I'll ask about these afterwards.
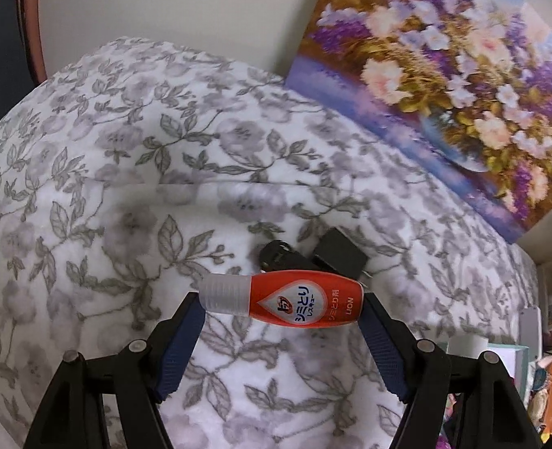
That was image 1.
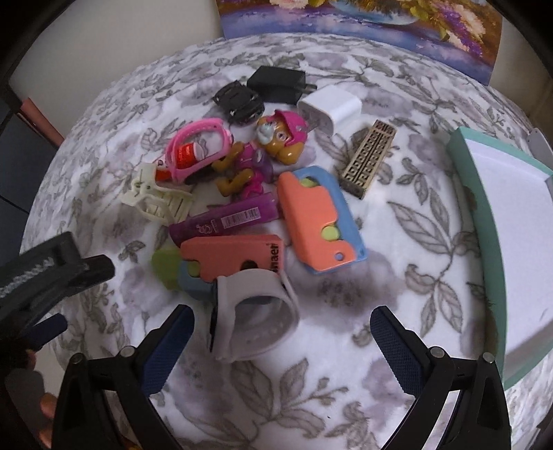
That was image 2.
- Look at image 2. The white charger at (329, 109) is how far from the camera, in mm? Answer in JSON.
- {"value_mm": 144}
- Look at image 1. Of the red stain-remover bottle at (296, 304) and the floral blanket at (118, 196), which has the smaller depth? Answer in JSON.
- {"value": "red stain-remover bottle"}
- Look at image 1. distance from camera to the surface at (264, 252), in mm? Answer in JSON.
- {"value_mm": 224}
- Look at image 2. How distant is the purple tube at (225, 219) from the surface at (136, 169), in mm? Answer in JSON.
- {"value_mm": 151}
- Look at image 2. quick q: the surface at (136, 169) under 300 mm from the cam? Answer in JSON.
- {"value": true}
